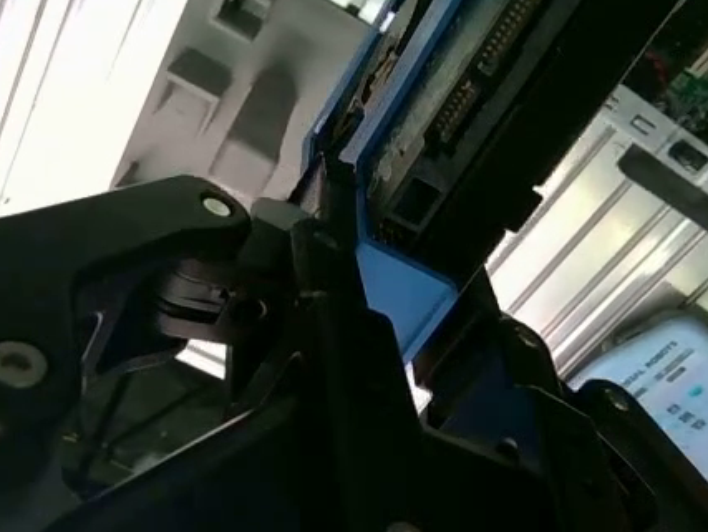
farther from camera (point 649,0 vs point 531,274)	point 531,274
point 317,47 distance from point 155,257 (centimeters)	38
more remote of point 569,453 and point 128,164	point 128,164
